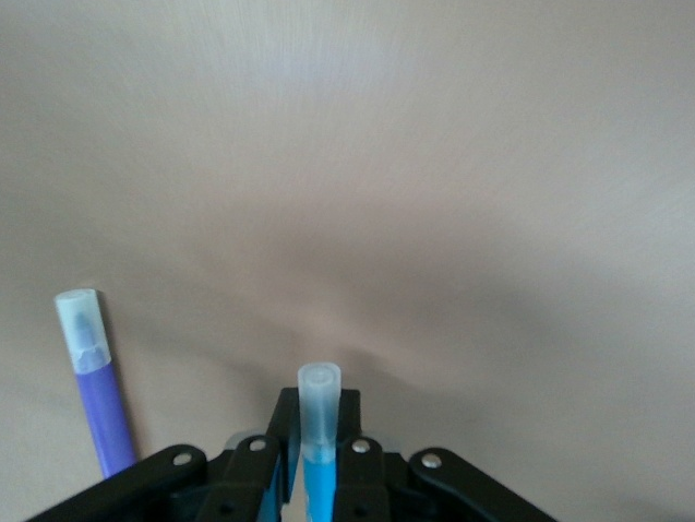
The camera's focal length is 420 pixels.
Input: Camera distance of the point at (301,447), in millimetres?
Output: The camera is 157mm from the point at (301,447).
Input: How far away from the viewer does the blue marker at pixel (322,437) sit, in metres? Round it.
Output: It's roughly 0.15m from the lens.
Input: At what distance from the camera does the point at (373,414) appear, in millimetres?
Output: Around 201mm.
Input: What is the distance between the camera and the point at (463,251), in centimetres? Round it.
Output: 18cm.
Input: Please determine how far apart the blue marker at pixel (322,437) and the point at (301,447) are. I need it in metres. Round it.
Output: ~0.01m
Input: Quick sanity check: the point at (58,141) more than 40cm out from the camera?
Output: No.
